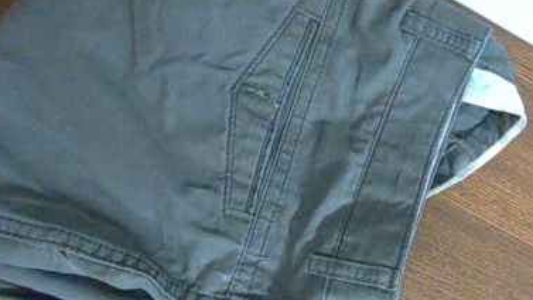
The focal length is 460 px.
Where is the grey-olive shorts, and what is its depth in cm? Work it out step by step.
Pixel: (208, 116)
Opposite edges: (4, 17), (402, 269)
Apparent size = √((402 - 4)² + (269 - 17)²) = 471 px
True size ≈ 25.1 cm
Distance = focal length × true size / apparent size = 460 × 25.1 / 471 = 24.5 cm
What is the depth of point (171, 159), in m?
0.249
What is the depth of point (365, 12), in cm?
26.9
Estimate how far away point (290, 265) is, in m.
0.249
